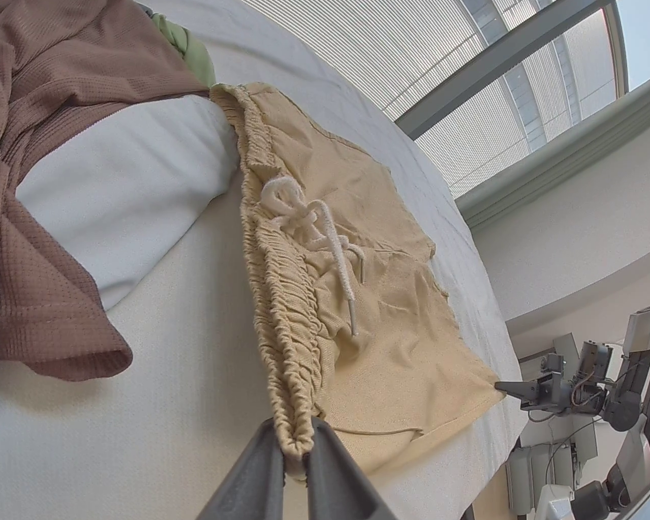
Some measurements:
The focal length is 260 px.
* **far object the surface at (x=353, y=59) vs the surface at (x=480, y=291):** The surface at (x=353, y=59).
* **the surface at (x=433, y=109) camera depth:** 132.7 cm.
* **straight-line distance the surface at (x=225, y=248) to the surface at (x=228, y=407):** 12.0 cm.
* **camera depth of the surface at (x=101, y=340):** 8.5 cm.
